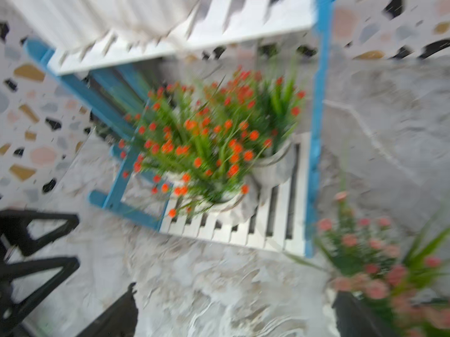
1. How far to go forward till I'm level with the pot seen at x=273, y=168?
10 inches
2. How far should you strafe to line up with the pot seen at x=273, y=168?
2 inches right
